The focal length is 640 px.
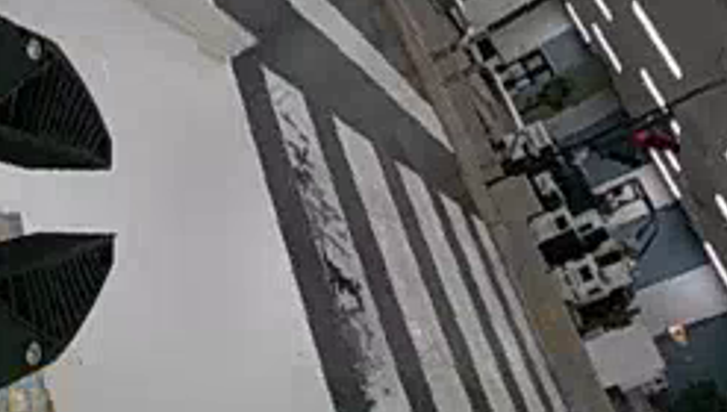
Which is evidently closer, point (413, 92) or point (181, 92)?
point (181, 92)

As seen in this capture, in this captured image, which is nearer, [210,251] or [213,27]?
[210,251]

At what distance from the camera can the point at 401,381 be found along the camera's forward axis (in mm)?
2832

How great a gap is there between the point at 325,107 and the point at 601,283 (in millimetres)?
6566

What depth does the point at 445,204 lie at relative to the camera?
5.375 m

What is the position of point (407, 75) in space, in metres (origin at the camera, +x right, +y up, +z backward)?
(0.446, 1.375, -6.741)

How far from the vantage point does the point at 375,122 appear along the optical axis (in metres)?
4.544

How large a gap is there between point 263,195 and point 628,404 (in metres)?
9.385

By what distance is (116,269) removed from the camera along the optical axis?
427 mm

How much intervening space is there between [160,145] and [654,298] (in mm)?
15995

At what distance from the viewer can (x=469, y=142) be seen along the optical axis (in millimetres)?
7127

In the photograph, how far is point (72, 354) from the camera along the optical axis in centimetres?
36.2

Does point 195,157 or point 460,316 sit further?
point 460,316

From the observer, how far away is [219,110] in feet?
2.214

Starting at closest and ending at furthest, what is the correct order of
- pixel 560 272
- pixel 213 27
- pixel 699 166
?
pixel 213 27, pixel 560 272, pixel 699 166

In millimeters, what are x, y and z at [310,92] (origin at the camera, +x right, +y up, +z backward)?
(-298, 625, -3503)

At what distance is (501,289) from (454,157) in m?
1.703

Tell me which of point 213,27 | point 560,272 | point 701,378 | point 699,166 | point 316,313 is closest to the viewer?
point 213,27

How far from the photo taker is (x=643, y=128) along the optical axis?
6.300 metres

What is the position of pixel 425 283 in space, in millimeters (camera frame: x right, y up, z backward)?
(353, -457, -3810)

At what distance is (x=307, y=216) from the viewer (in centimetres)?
272.9

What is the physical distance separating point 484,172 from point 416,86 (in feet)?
3.871

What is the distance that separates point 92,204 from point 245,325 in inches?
6.71
